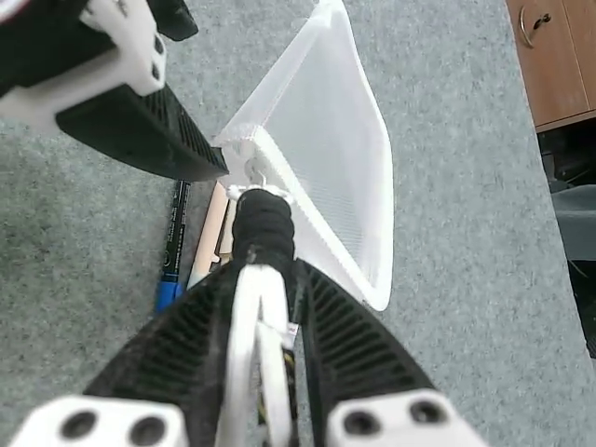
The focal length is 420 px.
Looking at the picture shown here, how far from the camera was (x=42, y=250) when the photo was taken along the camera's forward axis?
0.264 metres

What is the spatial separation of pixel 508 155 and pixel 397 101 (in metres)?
0.144

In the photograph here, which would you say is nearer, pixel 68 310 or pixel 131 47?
pixel 131 47

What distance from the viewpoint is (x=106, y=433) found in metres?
0.069

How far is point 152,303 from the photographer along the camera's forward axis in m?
0.288

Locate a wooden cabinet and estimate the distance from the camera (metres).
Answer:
[559,56], 0.991 metres

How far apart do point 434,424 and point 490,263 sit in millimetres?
380

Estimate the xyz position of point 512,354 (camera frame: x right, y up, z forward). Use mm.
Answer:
(217, -134, 419)

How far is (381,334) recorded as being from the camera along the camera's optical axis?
0.327 feet

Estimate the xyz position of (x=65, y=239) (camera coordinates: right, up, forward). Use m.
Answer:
(-0.144, -0.014, 0.270)

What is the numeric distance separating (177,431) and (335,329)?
44 millimetres

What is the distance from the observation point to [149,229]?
0.951 ft

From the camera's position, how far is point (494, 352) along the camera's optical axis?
1.342ft

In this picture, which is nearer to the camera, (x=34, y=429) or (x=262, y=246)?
(x=34, y=429)

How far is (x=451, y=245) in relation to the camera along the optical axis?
0.397m

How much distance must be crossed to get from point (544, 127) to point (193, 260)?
1105 mm

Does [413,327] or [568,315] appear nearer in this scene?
[413,327]

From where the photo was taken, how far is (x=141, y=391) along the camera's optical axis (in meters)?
0.082
